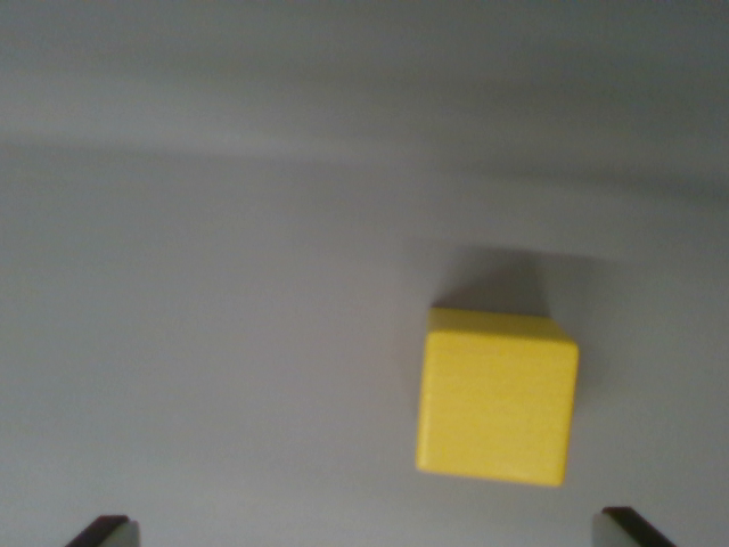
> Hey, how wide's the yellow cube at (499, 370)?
Probably around 4.4 cm.
